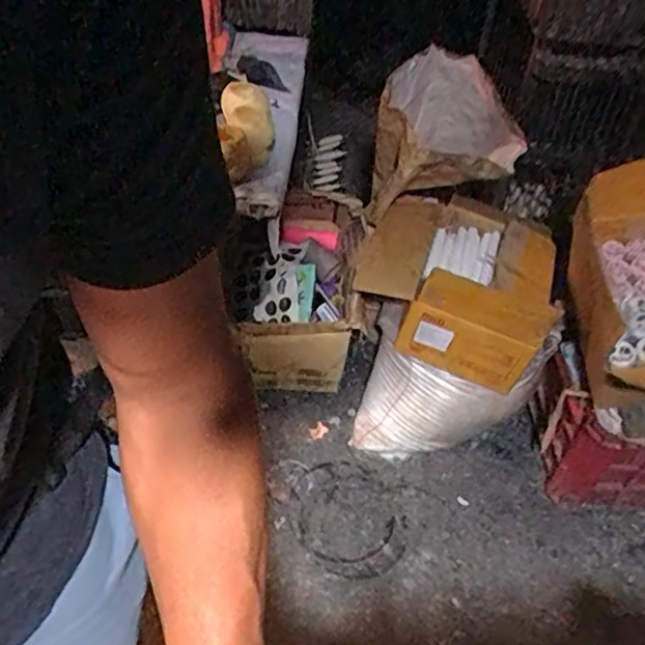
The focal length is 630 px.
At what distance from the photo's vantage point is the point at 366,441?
140.3 centimetres

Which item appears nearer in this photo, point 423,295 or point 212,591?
point 212,591

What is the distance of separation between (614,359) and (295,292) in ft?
2.101

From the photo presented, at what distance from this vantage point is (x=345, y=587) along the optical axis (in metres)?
1.206

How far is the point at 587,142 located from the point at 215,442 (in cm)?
131.7

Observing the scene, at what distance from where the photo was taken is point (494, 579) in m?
1.262

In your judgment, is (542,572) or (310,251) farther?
(310,251)

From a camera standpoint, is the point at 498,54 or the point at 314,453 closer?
the point at 314,453

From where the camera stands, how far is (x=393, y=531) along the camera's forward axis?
1293 mm

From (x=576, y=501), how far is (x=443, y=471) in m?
0.286

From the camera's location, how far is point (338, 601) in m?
1.190

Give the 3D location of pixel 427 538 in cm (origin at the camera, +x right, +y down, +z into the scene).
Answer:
(21.6, 44.3, 129.3)

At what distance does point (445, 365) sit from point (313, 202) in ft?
1.659

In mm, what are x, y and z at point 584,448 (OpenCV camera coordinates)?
(530, 255, 1277)

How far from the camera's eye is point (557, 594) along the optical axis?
1249mm

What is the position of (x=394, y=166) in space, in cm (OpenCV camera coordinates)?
(14.1, -30.5, 123.2)

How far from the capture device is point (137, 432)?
0.390 meters

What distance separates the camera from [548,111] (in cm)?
136.1

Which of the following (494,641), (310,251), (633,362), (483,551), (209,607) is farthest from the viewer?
(310,251)

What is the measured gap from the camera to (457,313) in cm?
117.2

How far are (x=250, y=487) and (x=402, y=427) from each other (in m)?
1.045

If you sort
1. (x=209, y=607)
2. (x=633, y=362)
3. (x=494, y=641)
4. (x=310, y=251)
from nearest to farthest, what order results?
(x=209, y=607)
(x=633, y=362)
(x=494, y=641)
(x=310, y=251)

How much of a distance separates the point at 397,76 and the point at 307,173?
0.753 metres
